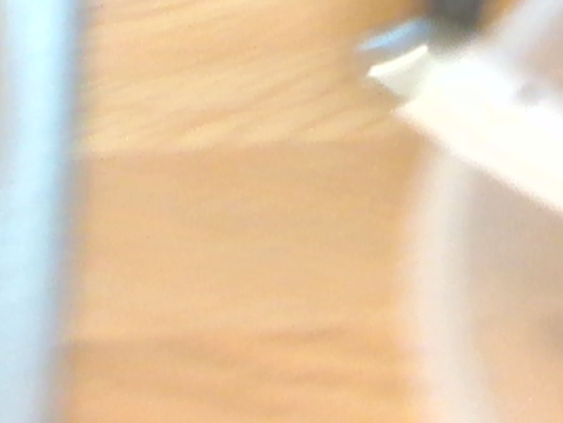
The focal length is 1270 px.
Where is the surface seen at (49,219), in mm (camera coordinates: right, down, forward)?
(-65, 2, 354)

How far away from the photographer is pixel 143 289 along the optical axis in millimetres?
345

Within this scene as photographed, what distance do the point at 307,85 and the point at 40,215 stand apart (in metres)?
0.08

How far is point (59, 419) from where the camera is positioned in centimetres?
33.5

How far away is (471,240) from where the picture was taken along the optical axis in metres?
0.27

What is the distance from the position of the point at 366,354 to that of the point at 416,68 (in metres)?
0.12

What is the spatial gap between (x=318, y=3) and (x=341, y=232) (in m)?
0.07

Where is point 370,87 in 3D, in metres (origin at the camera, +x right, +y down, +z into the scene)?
(0.025, -0.034, 0.354)

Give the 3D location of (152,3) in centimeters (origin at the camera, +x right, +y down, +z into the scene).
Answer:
(-3.8, -6.1, 37.6)

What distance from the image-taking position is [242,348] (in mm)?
335

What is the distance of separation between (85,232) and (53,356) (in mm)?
36

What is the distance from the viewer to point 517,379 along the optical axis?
0.993 feet

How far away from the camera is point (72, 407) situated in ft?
1.10

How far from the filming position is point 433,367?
0.819 ft

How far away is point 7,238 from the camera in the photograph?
353 mm

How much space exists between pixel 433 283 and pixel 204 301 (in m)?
0.10

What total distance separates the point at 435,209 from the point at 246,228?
0.10 m

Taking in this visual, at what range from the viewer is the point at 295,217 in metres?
0.34
